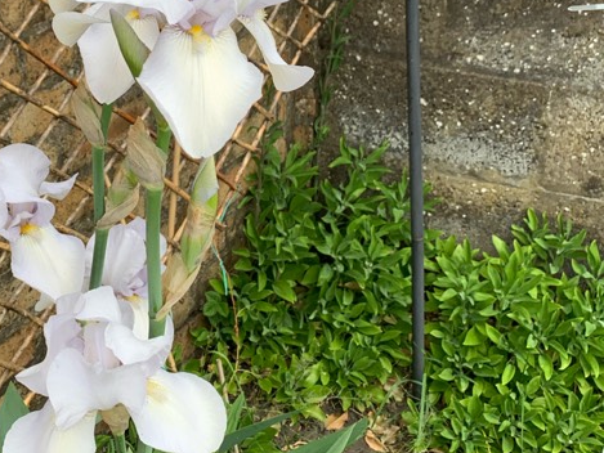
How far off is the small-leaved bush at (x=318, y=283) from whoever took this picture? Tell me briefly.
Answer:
2.03 meters, roughly.
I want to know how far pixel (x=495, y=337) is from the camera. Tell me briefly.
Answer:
Close to 1.89 meters.
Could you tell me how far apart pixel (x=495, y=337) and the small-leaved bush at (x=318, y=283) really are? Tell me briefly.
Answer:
Just about 0.25 meters.
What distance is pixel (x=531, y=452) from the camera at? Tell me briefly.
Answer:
Depth: 1.83 meters.
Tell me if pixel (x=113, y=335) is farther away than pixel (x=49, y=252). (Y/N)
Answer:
N
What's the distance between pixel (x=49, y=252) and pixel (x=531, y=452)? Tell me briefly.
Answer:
Straight line: 0.93 meters.
